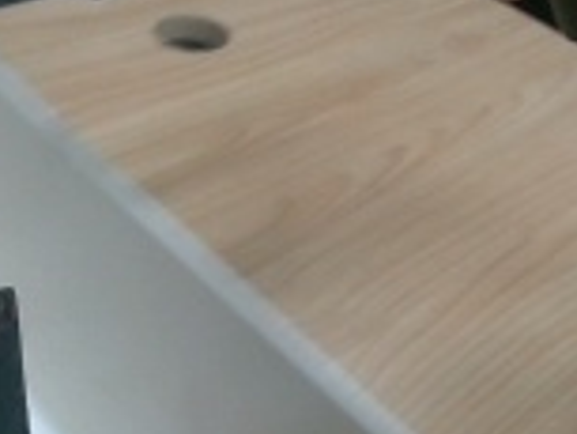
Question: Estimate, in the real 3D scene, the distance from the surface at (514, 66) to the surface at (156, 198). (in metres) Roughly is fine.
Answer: 0.30 m

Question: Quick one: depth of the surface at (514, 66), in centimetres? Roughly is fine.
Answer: 59 cm

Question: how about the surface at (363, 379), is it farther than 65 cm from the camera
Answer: no

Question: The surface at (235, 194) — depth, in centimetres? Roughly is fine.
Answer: 43 cm

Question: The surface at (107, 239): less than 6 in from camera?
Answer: no

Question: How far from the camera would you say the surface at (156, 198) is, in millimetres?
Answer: 424 mm

